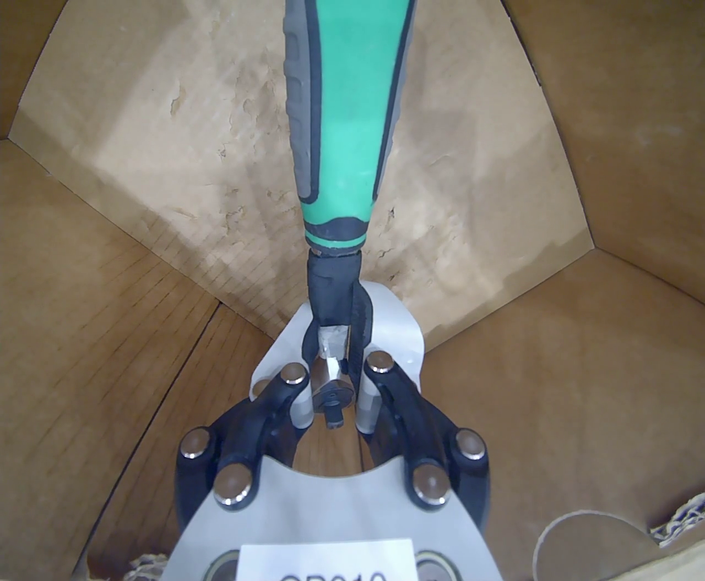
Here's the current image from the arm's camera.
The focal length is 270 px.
Q1. Which has more distance from the camera: point (162, 412) or point (331, 93)? Answer in a sentence.
A1. When point (331, 93) and point (162, 412) are compared by camera distance, the farther is point (162, 412).

Q2. How far does the camera sit from the green-and-grey-handled screwdriver located at (345, 109)? (Unit: centimetres) Roughly is fine. Answer in a sentence.
A2. The distance between the lens and the green-and-grey-handled screwdriver located at (345, 109) is 6 cm.

Q3. How far does point (165, 490) lie from the point of view of this shot? (Unit: centimetres) Roughly is fine. Answer in a sentence.
A3. Looking through the camera, point (165, 490) is about 10 cm away.

Q4. Let me know the depth of point (314, 263). (Unit: centimetres) Roughly is fine. Answer in a sentence.
A4. By my estimate, point (314, 263) is 10 cm from the camera.

Q5. Tell me the depth offset from point (377, 34) to point (448, 384). (Unit: centimetres) Roughly is fine. Answer in a sentence.
A5. The distance from the camera to point (448, 384) exceeds that to point (377, 34) by 15 cm.

